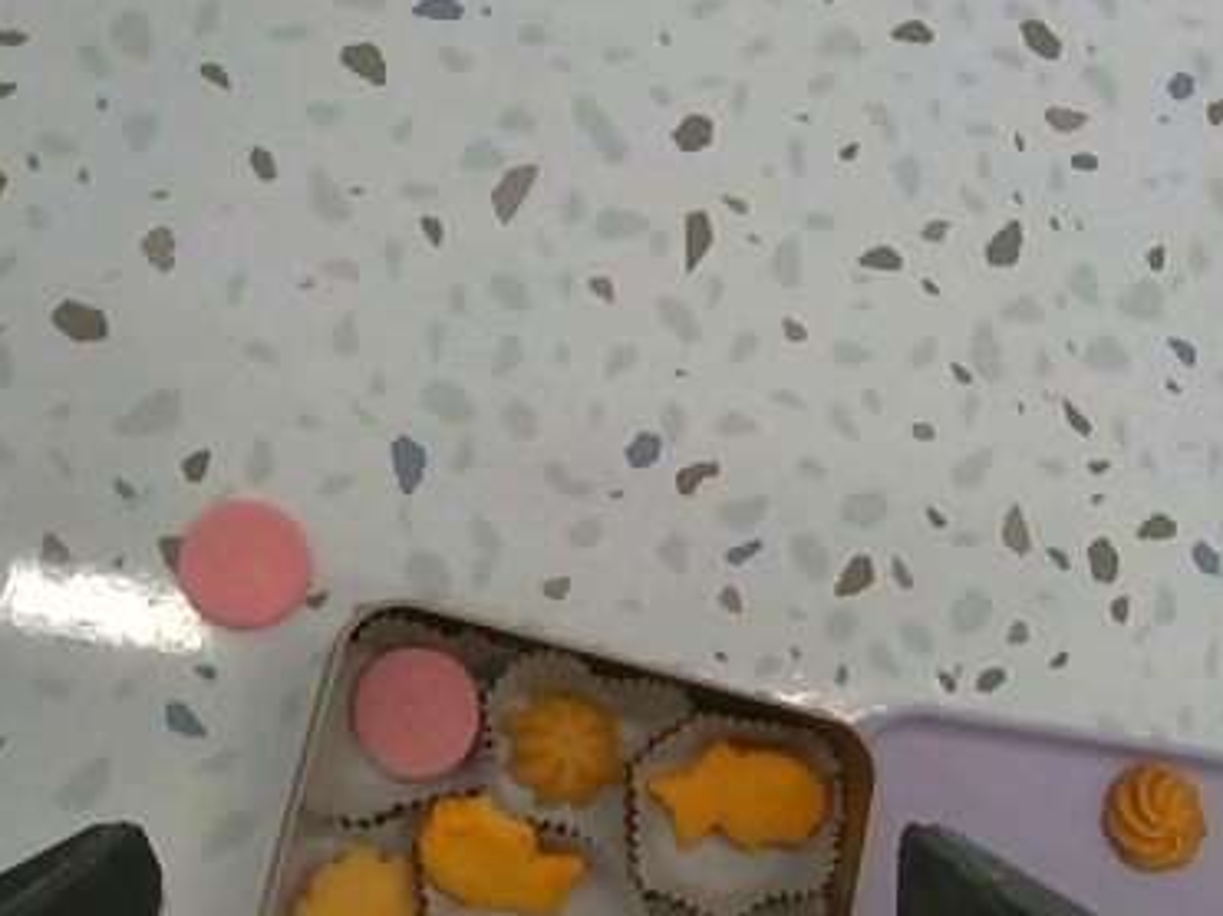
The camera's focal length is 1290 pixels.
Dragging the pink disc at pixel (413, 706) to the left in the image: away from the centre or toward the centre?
Away from the centre
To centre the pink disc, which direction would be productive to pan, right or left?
Left
